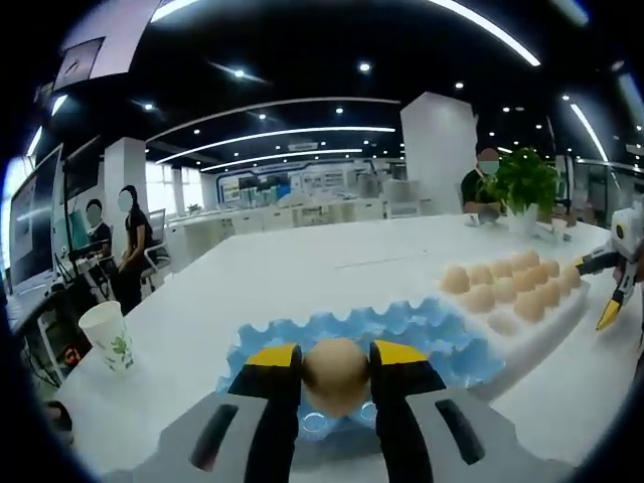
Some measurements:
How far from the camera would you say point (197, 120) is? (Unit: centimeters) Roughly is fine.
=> 303
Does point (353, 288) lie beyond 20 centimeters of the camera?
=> Yes
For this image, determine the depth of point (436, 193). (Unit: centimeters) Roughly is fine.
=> 306
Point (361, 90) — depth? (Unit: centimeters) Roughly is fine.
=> 312
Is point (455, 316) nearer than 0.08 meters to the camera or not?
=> No
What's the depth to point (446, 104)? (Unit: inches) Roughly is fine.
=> 103
